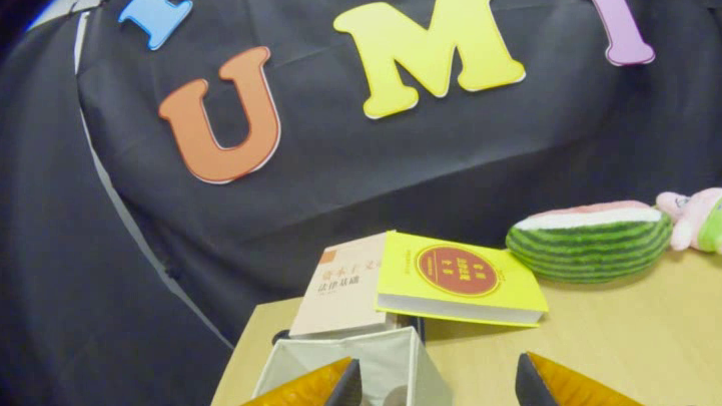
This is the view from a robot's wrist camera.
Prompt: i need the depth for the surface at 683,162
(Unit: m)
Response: approximately 0.529 m

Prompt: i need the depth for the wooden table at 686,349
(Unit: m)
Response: approximately 0.215 m

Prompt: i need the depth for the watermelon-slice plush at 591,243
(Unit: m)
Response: approximately 0.382 m

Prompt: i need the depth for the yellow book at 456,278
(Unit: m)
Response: approximately 0.452 m

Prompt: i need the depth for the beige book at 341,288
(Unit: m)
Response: approximately 0.510 m

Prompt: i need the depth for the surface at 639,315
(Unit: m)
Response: approximately 0.322 m

